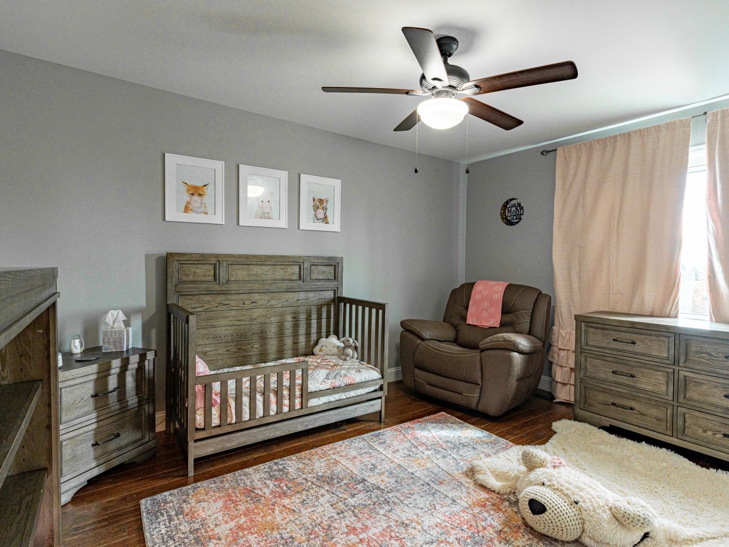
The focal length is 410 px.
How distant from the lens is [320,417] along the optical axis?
9.41 feet

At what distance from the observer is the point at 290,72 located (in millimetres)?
2579

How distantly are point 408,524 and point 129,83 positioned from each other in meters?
3.16

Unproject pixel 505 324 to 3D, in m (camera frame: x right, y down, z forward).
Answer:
(1.30, 0.47, 3.71)

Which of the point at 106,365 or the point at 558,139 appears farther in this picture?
the point at 558,139

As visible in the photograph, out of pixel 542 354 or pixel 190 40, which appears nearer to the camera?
pixel 190 40

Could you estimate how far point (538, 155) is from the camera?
4.00 metres

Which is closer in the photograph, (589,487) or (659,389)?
(589,487)

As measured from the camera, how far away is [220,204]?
125 inches

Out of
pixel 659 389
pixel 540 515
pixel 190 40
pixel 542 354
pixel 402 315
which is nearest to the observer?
pixel 540 515

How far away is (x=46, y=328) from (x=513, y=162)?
13.4 feet

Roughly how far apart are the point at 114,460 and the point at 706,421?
137 inches

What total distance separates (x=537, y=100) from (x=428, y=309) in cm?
241

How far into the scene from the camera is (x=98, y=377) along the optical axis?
225cm

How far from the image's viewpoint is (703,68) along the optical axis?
2343 mm

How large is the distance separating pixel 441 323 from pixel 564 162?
1.89 metres

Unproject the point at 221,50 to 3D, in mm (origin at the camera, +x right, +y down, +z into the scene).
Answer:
(-805, -1262, 2336)

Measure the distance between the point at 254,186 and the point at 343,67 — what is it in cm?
126

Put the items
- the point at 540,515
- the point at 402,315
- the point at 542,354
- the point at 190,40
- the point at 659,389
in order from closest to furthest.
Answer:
the point at 540,515, the point at 190,40, the point at 659,389, the point at 542,354, the point at 402,315

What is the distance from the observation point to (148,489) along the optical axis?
220 cm

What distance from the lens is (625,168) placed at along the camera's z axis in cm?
329

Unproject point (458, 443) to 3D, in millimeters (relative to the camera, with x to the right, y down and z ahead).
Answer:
(639, 1146, 2734)

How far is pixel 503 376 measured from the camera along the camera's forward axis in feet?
10.1
